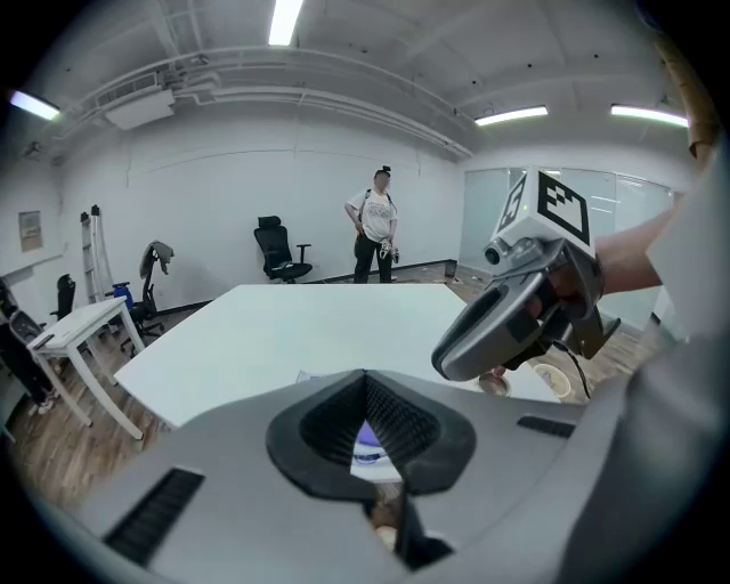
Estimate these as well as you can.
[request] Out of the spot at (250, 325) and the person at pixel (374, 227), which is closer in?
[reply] the spot at (250, 325)
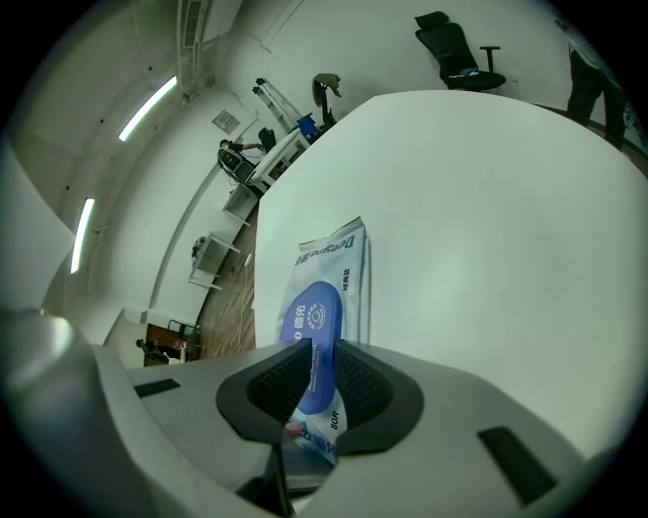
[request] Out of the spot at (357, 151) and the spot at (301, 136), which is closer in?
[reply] the spot at (357, 151)
